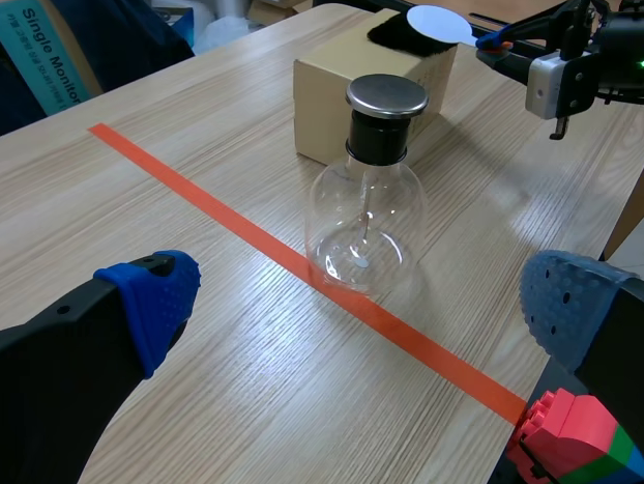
Please verify whether the lens is less than 20 centimeters from the electroscope at (366, 217).
No.
Please report the distance between the lens and point (463, 302).
Approximately 32.2 centimeters.
If I'm looking through this camera, how far away is the white disc paddle at (439, 20)?
Approximately 40.1 centimeters.
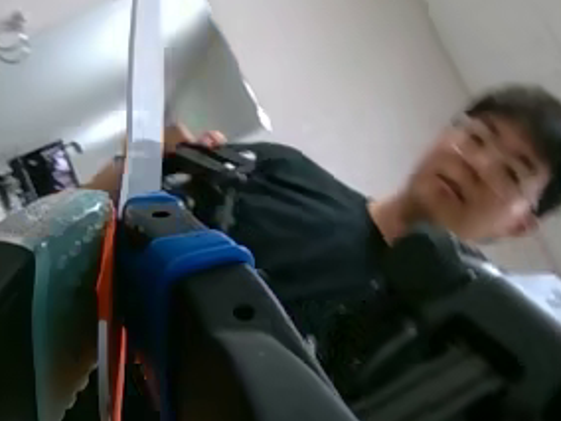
Please verify whether the lens is less than 50 centimeters from point (455, 382).
No.
Please report the distance between the lens and point (322, 157).
Approximately 283.1 centimeters.
If I'm looking through this camera, how far away is point (368, 178)?
Approximately 287.0 centimeters.
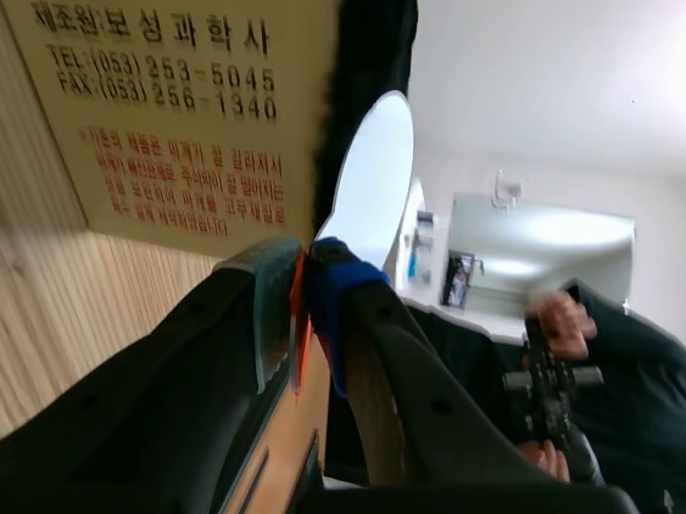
Please verify whether the lens is less than 14 centimeters from point (202, 385).
Yes.
Please report the distance between the lens and point (658, 18).
Approximately 131.5 centimeters.
If I'm looking through this camera, how far away is point (623, 34)?
Approximately 140.7 centimeters.
